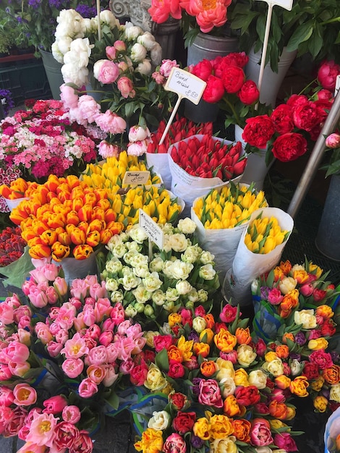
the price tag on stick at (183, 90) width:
11 cm
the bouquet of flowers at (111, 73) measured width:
51 cm
